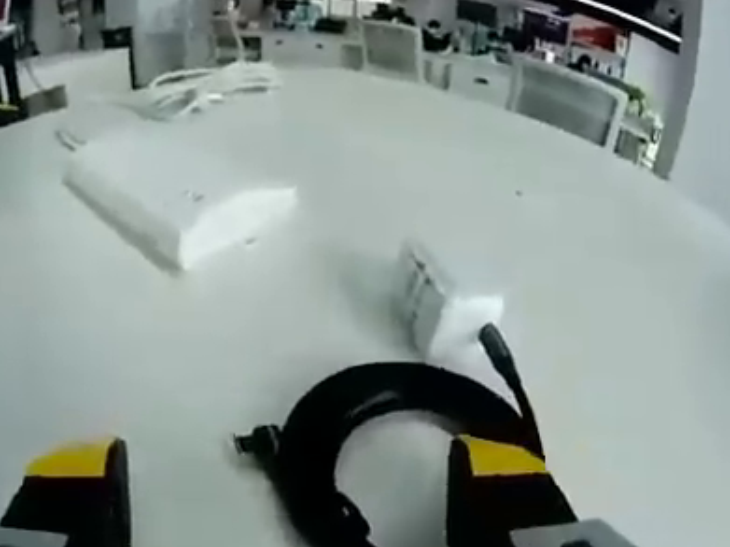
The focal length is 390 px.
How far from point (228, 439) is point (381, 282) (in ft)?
0.430

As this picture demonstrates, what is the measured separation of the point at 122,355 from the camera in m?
0.153

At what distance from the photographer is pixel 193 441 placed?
0.429 feet

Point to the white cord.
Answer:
(195, 88)

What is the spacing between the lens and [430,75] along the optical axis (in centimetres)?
216.0

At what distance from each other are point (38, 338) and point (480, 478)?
7.95 inches

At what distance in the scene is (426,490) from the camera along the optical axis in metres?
0.134

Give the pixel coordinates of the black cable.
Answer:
(389,463)

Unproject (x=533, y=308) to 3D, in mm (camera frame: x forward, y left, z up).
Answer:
(244, -112, -23)

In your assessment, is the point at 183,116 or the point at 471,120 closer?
the point at 183,116

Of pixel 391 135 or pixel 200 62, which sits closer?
pixel 391 135

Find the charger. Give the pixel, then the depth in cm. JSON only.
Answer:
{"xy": [443, 299], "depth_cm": 15.8}

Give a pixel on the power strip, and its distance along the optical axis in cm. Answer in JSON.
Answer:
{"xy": [174, 196], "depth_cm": 21.7}

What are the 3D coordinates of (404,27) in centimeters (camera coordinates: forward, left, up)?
(192.8, -28.6, 139.2)

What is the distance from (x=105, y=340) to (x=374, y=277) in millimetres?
156

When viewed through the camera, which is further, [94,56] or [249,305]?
[94,56]

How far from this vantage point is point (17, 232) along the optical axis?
0.686 feet

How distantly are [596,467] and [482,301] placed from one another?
10.5 centimetres

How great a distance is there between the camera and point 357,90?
2.447 feet

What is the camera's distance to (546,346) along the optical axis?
21.5cm

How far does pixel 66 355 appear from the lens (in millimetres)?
143
